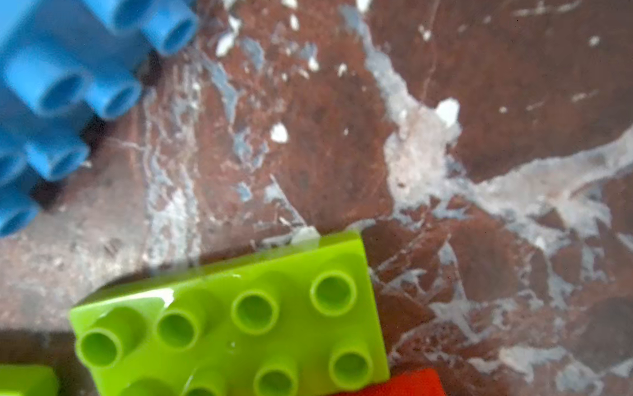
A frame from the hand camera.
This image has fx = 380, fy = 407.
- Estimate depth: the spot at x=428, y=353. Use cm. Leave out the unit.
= 9.0
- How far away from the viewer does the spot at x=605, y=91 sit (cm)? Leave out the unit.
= 8.0
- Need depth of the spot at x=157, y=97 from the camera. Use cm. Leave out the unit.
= 8.4
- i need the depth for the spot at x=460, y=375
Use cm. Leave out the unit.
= 9.1
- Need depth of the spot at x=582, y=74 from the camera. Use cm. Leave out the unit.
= 7.9
